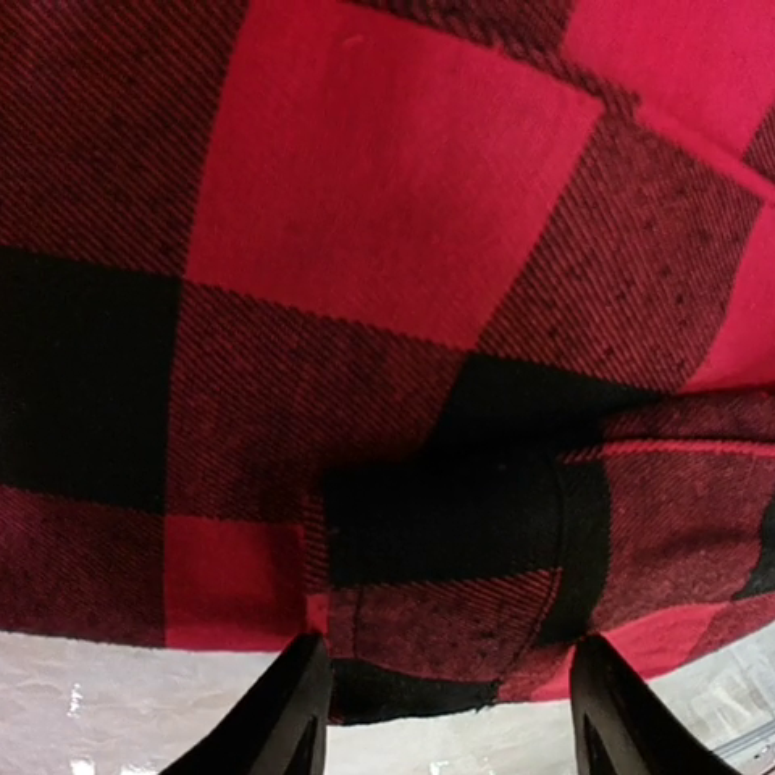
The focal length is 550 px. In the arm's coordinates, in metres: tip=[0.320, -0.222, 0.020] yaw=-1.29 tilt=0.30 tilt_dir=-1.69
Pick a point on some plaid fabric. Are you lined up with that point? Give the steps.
Plaid fabric: at (457, 338)
Going straight down, the gripper lands at: (449, 664)
Error right in the image: about 0.005 m
Error up in the image: about 0.060 m
Image right, in the arm's axes = (cos(yaw), sin(yaw)) = (cos(-1.29), sin(-1.29)) = (0.277, -0.961)
Image up, in the arm's axes = (-sin(yaw), cos(yaw)) = (0.961, 0.277)
Move = error right * image right + error up * image up = 0.005 * (0.277, -0.961) + 0.060 * (0.961, 0.277) = (0.059, 0.012) m
Goal = tip + move = (0.320, -0.222) + (0.059, 0.012) = (0.379, -0.210) m
Distance to move = sqrt(0.059^2 + 0.012^2) = 0.060 m
Lined up (within 0.02 m)? 0.060 >= 0.02, so no
